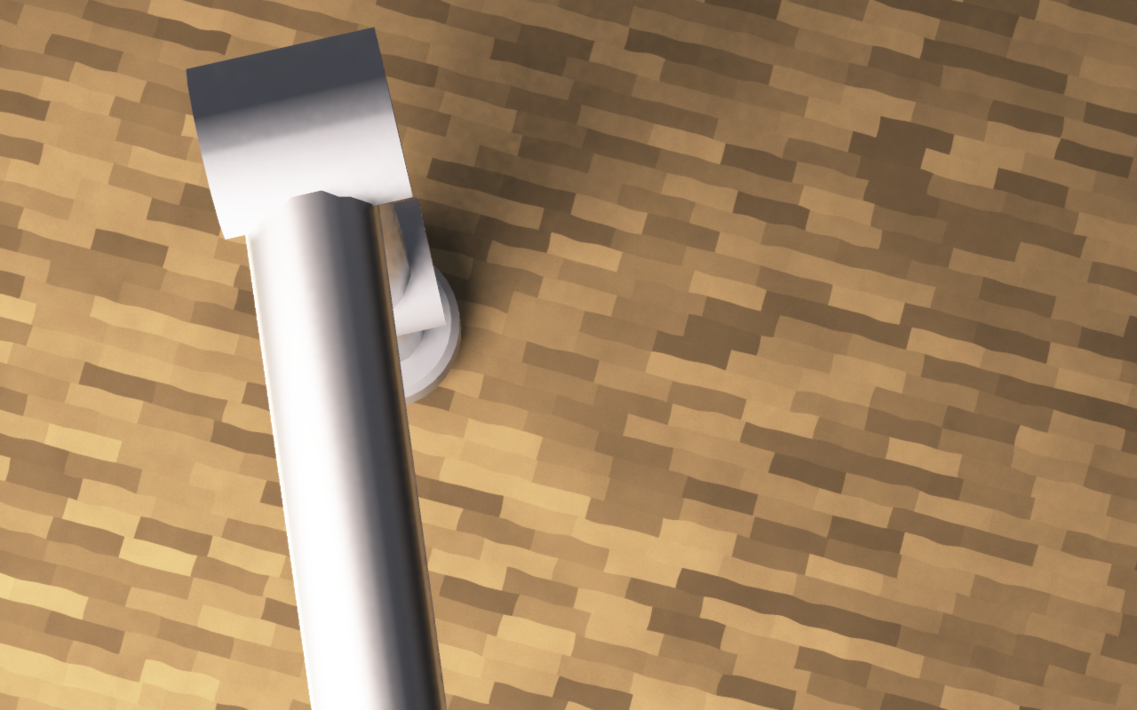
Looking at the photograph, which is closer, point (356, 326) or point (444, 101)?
point (356, 326)

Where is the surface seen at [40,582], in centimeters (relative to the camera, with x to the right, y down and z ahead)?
(-26.5, 11.5, 180.4)

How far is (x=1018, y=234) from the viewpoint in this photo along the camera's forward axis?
1.83m

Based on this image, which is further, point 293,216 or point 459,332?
point 459,332

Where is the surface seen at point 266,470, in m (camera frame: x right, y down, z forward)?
(-0.152, 0.059, 1.811)

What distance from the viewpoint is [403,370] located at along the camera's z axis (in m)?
1.78

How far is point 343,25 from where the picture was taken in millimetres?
1843

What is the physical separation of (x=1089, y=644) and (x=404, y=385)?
1.203ft

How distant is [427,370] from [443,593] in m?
0.11

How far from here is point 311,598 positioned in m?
1.23

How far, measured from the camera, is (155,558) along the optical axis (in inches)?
71.06

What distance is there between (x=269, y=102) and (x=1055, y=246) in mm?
716

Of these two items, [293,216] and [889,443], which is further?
[889,443]

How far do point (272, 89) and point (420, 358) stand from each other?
58.9cm

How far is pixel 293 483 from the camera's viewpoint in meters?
1.23

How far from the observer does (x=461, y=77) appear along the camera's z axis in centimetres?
183.9

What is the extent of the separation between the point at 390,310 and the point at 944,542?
633 millimetres

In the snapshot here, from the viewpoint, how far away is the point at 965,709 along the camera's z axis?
1793 mm

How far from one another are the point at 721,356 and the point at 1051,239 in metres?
0.18

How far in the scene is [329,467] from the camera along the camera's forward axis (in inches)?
48.04

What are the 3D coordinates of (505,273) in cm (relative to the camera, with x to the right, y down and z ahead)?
(-3.2, -4.1, 182.5)
